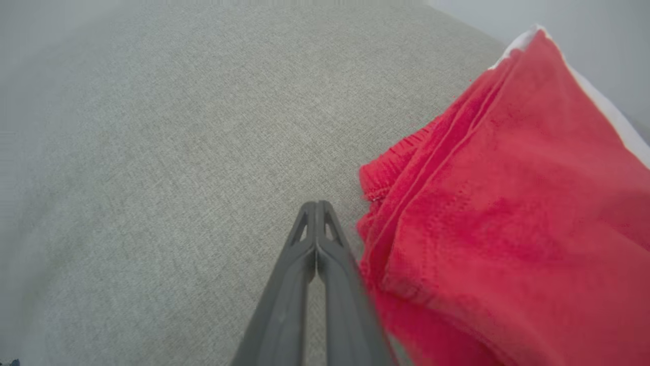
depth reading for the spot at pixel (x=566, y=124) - 10.6 cm.
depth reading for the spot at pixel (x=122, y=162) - 17.9 cm.
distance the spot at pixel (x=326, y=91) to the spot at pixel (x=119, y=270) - 18.3 cm.
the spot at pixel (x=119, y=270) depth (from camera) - 14.8 cm.
